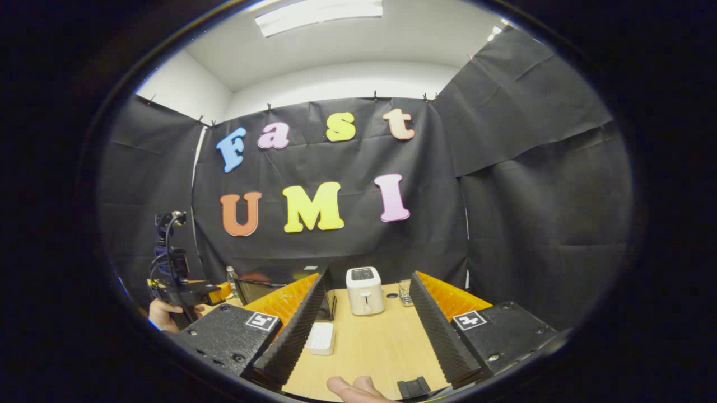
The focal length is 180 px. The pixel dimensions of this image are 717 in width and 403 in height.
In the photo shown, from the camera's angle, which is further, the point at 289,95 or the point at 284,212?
the point at 289,95

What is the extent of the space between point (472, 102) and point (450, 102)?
0.780ft

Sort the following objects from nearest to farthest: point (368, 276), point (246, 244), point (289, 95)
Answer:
point (368, 276)
point (246, 244)
point (289, 95)

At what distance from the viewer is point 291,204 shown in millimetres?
1016

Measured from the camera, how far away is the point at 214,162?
3.015 ft

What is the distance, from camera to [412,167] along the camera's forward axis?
3.367 ft

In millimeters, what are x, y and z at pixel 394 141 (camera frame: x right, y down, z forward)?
(219, -474, 1080)

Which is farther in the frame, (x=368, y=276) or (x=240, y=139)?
(x=240, y=139)

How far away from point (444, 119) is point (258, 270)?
149.9cm

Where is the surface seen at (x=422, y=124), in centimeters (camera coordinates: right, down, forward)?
(42.4, -63.9, 107.6)

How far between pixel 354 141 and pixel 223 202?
0.985 meters

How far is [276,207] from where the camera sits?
100.9 cm

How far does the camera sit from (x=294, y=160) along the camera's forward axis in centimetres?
104.8

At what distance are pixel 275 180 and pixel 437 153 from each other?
1057 mm

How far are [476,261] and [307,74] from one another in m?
2.413

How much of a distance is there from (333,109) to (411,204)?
93.0 centimetres

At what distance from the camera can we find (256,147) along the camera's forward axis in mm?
1020

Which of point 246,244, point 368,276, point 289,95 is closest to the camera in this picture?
point 368,276

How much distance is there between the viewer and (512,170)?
22.33 inches

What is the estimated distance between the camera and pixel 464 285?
924mm

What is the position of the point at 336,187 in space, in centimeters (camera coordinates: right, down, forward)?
(-14.3, -12.0, 103.8)

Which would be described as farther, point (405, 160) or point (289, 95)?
point (289, 95)

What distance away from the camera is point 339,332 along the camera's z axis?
0.435m
